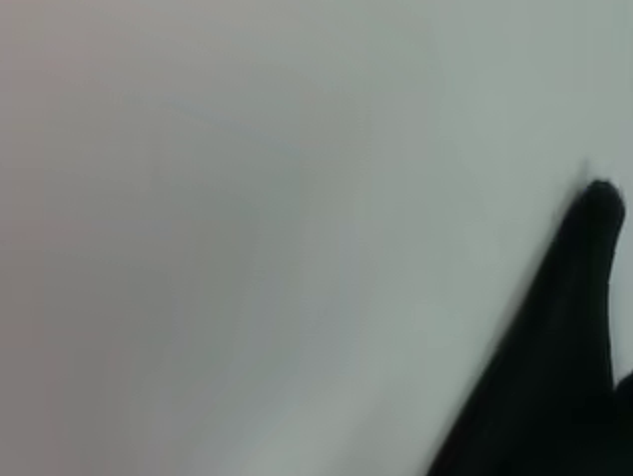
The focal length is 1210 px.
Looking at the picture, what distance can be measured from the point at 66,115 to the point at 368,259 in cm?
7.7

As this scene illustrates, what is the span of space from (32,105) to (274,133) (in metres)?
0.047

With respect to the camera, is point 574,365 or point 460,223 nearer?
point 460,223

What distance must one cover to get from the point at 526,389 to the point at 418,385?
0.170ft

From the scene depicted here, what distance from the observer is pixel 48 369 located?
126 millimetres

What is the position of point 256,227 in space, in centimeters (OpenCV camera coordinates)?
(-0.8, -0.1, 16.1)

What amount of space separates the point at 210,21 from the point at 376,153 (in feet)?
0.167

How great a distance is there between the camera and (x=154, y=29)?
0.452ft

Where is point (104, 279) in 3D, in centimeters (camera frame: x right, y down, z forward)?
(-2.3, 0.4, 13.3)

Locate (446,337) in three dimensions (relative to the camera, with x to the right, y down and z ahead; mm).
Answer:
(24, 19, 228)

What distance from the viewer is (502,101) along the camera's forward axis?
0.798 feet

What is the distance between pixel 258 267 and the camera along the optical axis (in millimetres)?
162

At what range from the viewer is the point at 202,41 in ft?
0.480

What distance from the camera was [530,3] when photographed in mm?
253

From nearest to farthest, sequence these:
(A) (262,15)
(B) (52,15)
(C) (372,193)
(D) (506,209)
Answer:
(B) (52,15)
(A) (262,15)
(C) (372,193)
(D) (506,209)

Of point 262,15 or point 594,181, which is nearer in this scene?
point 262,15

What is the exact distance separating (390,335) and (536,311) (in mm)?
75

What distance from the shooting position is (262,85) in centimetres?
15.9

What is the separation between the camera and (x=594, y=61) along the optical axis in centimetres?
30.2

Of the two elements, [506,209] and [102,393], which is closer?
[102,393]

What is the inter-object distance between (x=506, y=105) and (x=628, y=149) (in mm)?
109

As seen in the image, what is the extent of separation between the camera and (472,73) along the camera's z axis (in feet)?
0.744

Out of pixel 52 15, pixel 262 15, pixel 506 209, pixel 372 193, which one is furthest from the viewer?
pixel 506 209
